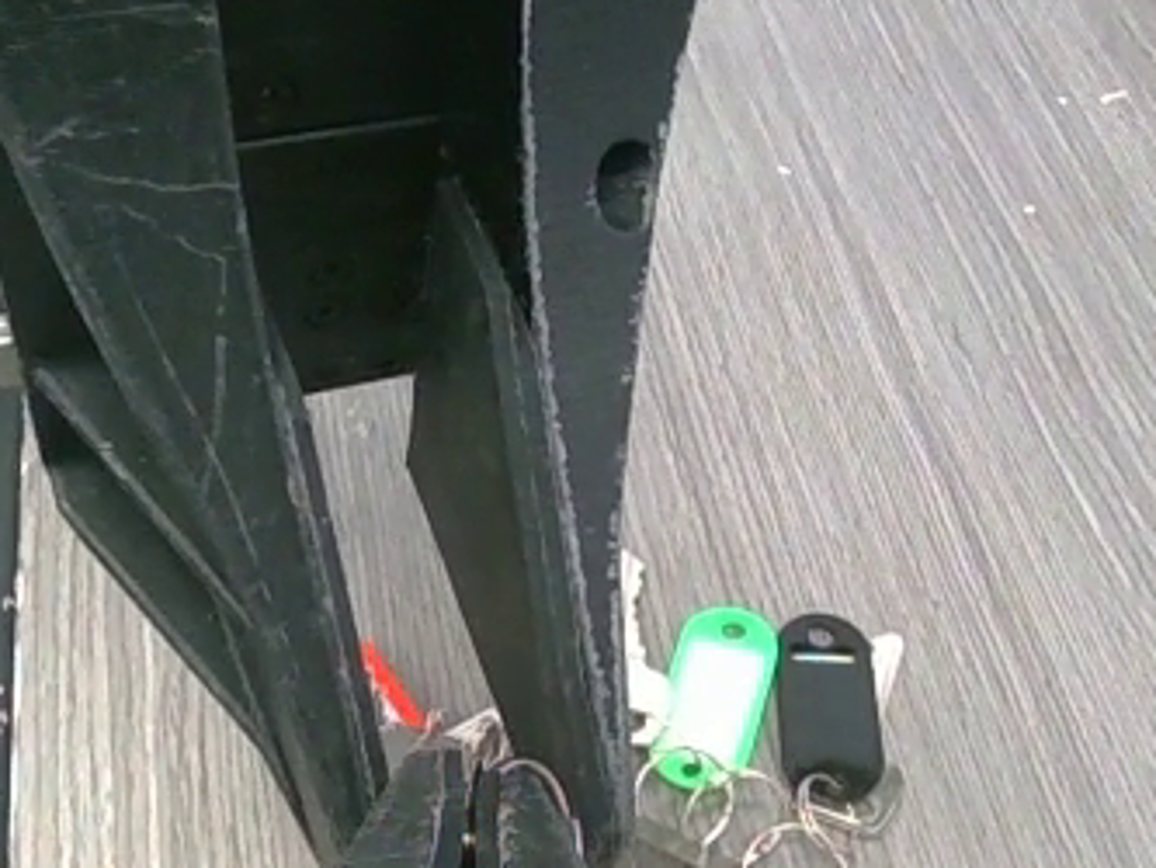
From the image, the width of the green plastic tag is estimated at 20 mm.
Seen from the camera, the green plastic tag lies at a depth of 303 mm.
